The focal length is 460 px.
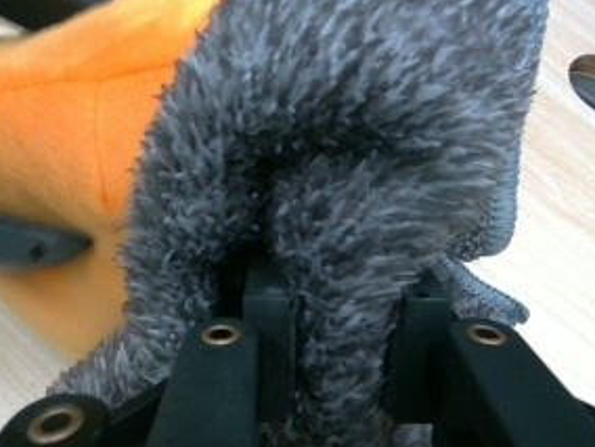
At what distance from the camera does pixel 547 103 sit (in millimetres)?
270

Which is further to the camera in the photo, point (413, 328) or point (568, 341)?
point (568, 341)

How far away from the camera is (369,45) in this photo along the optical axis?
0.179 feet

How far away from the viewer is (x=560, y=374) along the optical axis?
0.667 ft

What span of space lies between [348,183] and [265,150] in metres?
0.013

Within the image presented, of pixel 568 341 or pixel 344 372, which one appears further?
pixel 568 341

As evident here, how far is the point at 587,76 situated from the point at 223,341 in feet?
1.017

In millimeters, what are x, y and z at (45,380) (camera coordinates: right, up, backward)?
(-97, -61, -170)

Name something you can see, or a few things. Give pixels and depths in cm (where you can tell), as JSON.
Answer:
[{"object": "orange plush", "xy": [42, 116]}, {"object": "grey cloth", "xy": [346, 116], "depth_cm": 5.8}]

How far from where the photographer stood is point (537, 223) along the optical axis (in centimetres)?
23.4

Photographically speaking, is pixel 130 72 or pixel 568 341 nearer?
pixel 130 72

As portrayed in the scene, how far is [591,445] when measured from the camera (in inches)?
1.86

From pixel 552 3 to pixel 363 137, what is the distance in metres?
0.324

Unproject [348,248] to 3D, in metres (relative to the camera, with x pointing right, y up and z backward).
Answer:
(0.007, -0.004, -0.066)

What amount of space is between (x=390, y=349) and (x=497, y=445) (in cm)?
2.5

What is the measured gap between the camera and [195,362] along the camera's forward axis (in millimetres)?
62

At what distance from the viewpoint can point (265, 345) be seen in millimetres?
72

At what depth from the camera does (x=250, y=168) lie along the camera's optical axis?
6.6cm
